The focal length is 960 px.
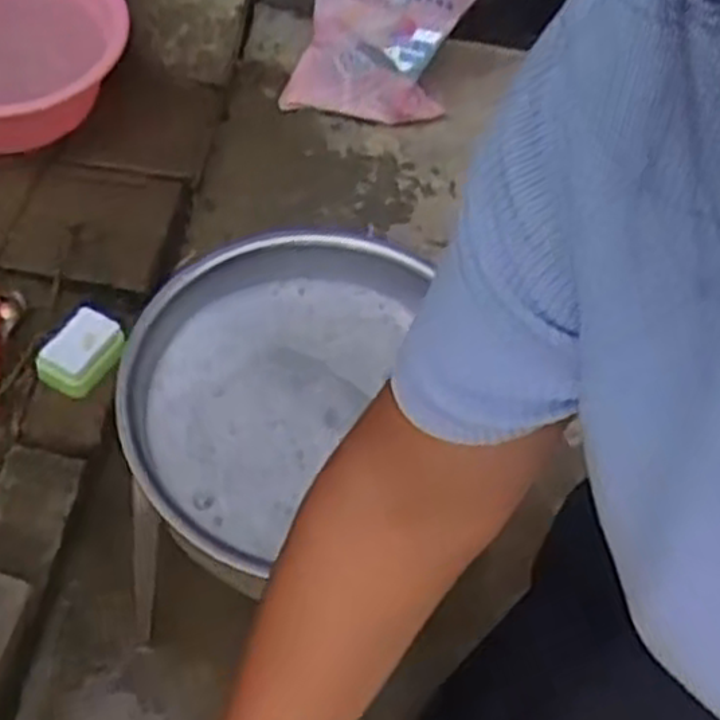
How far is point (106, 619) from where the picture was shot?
4.079 ft

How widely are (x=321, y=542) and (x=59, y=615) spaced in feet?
2.894

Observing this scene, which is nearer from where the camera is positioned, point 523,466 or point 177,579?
point 523,466

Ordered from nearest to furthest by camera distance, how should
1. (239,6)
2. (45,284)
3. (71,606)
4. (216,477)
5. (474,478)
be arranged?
(474,478), (216,477), (71,606), (45,284), (239,6)

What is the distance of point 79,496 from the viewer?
1265 millimetres

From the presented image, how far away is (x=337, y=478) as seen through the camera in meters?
0.455

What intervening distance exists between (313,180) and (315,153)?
0.183 ft

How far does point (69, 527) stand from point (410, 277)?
22.74 inches

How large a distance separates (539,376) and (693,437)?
5.6 centimetres

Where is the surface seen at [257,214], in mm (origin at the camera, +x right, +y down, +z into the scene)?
(-182, -258, 1689)

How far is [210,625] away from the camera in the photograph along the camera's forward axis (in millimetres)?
1270

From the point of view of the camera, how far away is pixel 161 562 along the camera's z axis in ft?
4.135

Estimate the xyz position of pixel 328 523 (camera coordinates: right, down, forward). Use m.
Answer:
(-0.015, 0.076, 0.457)

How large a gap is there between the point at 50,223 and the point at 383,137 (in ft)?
2.062

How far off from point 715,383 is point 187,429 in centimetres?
64.8

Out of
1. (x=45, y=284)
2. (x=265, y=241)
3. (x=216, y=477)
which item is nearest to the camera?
(x=216, y=477)

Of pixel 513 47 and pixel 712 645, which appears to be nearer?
pixel 712 645

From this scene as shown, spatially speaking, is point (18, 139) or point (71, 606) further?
point (18, 139)

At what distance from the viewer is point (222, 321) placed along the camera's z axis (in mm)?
955

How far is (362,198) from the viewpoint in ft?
5.660

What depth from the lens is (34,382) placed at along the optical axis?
1.372m

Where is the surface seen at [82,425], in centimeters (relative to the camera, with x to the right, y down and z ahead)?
(-37.7, 8.9, 130.1)

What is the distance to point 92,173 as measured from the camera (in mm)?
1682
